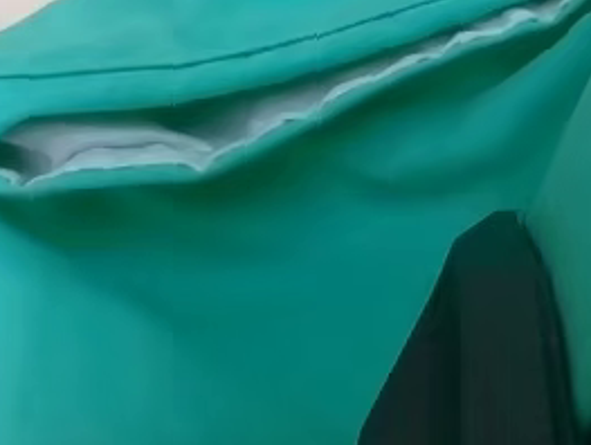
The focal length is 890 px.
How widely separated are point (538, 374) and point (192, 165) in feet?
0.202

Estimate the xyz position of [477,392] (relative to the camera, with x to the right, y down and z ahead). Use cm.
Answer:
(1.3, 1.2, 6.2)

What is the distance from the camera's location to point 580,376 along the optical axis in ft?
0.213

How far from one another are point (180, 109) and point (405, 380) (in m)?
0.062

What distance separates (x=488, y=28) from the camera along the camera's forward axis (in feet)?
0.361

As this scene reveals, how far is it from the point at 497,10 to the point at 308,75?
0.085ft

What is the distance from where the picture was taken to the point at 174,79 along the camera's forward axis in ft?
0.375

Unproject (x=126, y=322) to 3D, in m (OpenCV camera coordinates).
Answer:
(-0.020, 0.012, 0.117)

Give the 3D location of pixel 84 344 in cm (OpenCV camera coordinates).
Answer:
(-2.6, 1.5, 11.8)

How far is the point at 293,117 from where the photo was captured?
11.2 cm

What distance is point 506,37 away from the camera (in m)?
0.109

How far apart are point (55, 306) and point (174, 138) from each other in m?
0.026

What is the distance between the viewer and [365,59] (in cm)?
11.3

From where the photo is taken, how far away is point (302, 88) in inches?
4.50

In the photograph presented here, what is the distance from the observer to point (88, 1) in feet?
0.425

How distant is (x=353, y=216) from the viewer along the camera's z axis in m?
0.112
